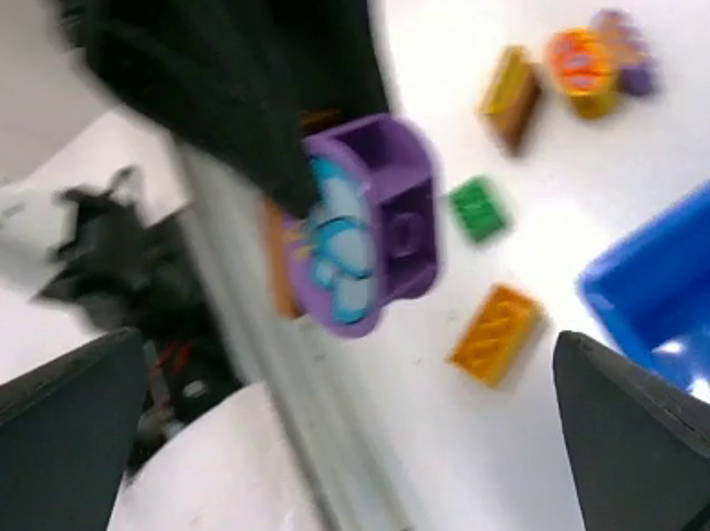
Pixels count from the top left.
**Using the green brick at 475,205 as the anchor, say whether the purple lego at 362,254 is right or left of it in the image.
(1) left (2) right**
1

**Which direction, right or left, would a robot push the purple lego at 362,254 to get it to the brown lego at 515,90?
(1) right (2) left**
1

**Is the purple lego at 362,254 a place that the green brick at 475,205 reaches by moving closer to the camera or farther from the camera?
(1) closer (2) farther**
1

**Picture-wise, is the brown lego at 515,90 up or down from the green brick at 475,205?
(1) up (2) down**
1

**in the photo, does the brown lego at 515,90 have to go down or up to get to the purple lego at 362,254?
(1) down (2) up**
1

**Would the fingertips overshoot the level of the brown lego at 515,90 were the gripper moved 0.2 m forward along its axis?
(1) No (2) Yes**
1

